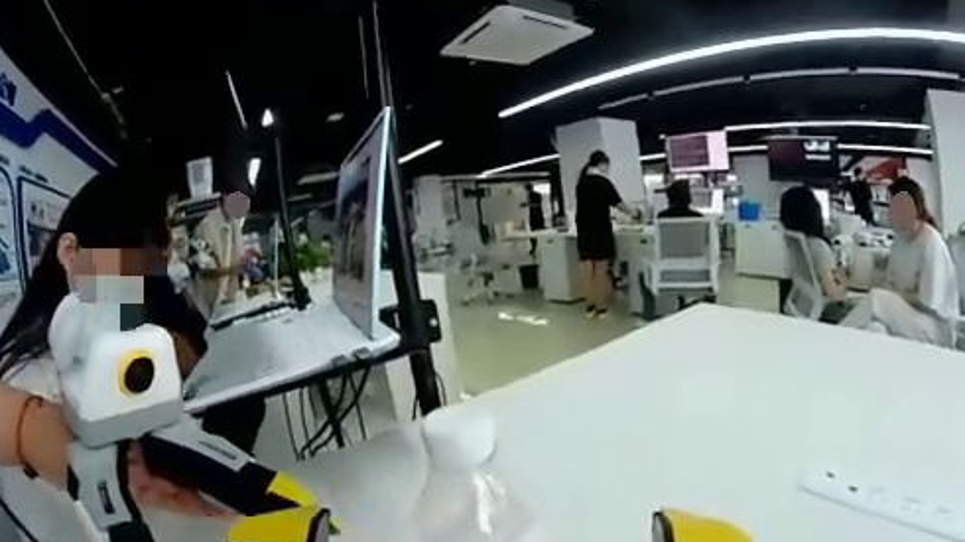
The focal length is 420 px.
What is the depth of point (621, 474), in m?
0.392
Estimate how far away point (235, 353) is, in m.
0.493
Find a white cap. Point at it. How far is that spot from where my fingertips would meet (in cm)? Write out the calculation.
Where the fingertips would meet: pixel (521, 502), depth ~ 12.8 cm
White cap: pixel (459, 436), depth ~ 17.7 cm
Forward = object depth - fingertip depth = 17.7 - 12.8 = 4.9 cm
Right of the fingertips ~ -2.3 cm
Down from the fingertips ~ -1.0 cm
Total distance = sqrt(forward**2 + right**2 + down**2) = sqrt(4.9**2 + (-2.3)**2 + (-1.0)**2) = 5.5 cm
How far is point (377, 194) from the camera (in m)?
0.390
